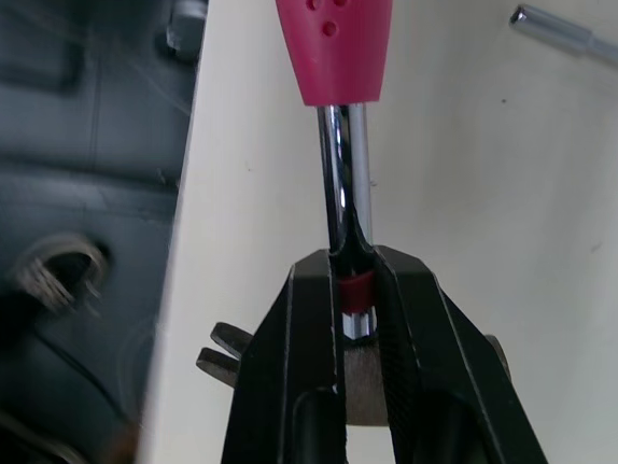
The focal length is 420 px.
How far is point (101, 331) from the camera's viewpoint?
0.804 m

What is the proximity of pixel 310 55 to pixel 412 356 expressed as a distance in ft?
0.196

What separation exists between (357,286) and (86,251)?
2.658 ft

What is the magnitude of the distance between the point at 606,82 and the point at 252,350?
210mm

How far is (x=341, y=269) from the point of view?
96 millimetres

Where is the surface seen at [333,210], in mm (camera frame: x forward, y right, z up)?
(94, 5, 5)

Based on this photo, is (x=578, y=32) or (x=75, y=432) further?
(x=75, y=432)

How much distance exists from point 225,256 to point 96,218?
0.702m

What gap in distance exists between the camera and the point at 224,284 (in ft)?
0.592

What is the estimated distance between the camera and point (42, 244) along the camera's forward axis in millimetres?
778

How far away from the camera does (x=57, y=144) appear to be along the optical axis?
77.2 centimetres

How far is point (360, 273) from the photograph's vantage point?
96mm

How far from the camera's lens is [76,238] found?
2.561 feet

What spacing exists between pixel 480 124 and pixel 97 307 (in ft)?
2.623

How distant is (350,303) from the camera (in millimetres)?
93

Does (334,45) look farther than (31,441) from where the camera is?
No

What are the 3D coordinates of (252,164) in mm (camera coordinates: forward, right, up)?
(173, -23, 28)

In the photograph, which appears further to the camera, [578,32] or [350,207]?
[578,32]

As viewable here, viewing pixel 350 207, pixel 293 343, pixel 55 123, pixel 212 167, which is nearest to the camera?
pixel 293 343

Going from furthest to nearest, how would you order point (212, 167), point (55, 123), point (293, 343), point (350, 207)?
point (55, 123) → point (212, 167) → point (350, 207) → point (293, 343)

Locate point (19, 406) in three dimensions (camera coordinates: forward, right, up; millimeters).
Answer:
(815, -562, -339)

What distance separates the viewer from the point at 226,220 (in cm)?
17.6
